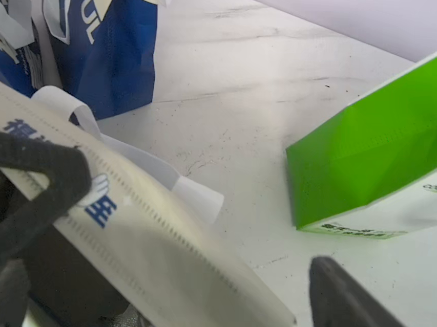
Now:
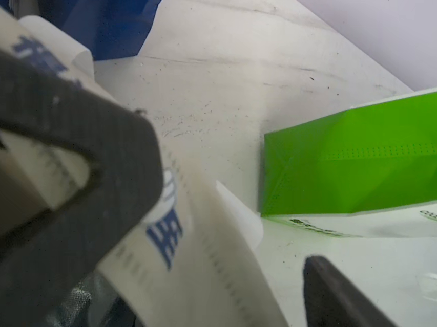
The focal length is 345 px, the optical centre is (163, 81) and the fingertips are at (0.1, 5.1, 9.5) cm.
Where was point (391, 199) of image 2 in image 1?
[397, 182]
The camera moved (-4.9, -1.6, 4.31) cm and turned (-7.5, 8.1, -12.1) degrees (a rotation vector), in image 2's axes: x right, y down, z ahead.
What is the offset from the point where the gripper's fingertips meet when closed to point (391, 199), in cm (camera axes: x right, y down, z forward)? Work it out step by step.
Same point in image 1: (397, 182)
Lens distortion: small
Without the rotation = (397, 182) rotated by (7.5, -8.1, 12.1) degrees = (307, 166)
Parallax in x = 307 - 391 = -84 px
Pixels from centre = 307 - 163 = 144 px
Depth = (focal length × move right - pixels from centre × move ahead) / parallax = (345 × (-4.9) - 144 × 4.31) / (-84) = (-1690.5 - 620.64) / (-84) = -2311.14 / (-84) = 27.5 cm
Right of the camera ≈ 18.2 cm
Down from the camera ≈ 8.8 cm
Offset = (right, down, depth) - fingertips = (18.2, 8.8, 27.5) - (0.1, 5.1, 9.5) = (18.1, 3.7, 18.0) cm
Between the fingers? no
